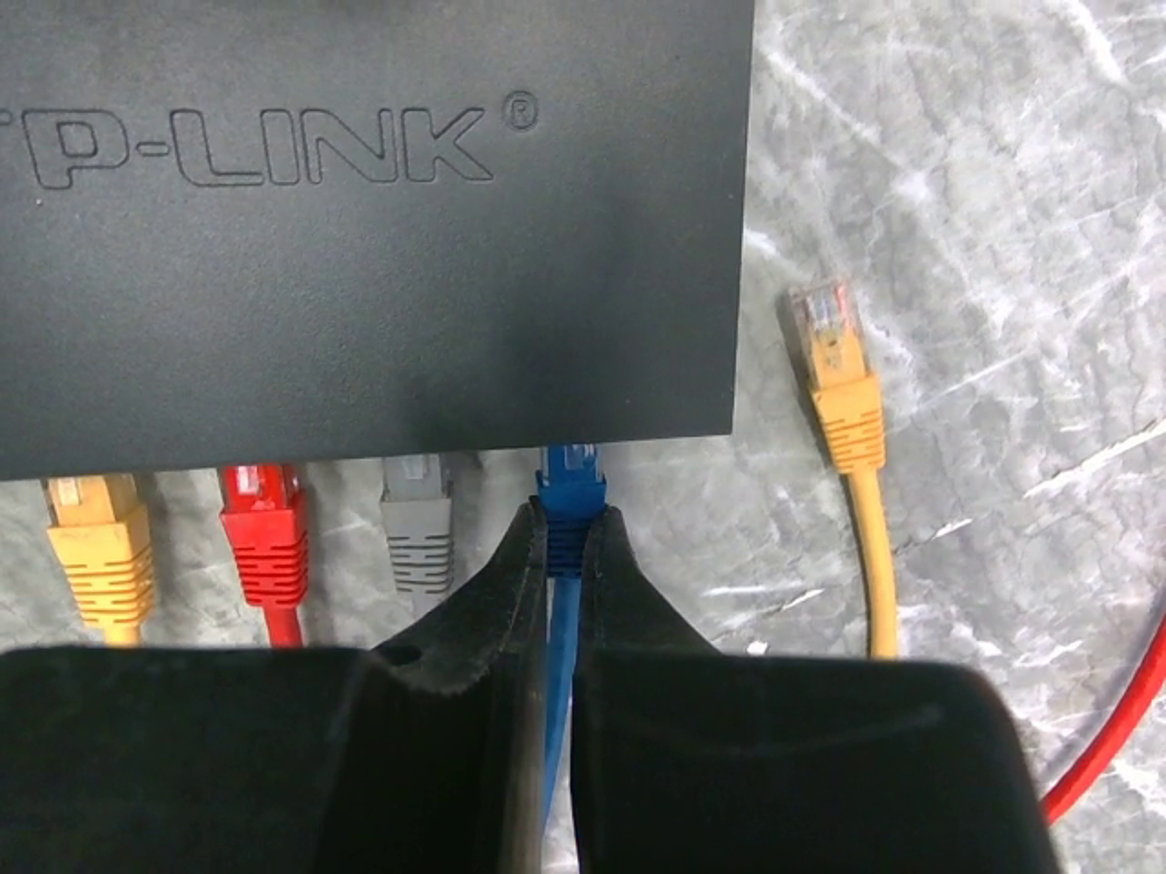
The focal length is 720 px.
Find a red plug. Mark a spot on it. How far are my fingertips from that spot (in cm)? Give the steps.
Where the fingertips would meet: at (571, 522), depth ≈ 14.9 cm
Red plug: at (265, 508), depth ≈ 12.9 cm
Forward = object depth - fingertip depth = 12.9 - 14.9 = -2.0 cm
Right of the fingertips ≈ -5.5 cm
Down from the fingertips ≈ -0.5 cm
Total distance = √(forward² + right² + down²) = √((-2.0)² + (-5.5)² + (-0.5)²) = 5.9 cm
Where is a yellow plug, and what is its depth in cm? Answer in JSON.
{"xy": [99, 538], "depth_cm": 12.7}
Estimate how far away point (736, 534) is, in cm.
16.6
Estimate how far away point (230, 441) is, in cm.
11.6
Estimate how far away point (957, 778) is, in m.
0.030
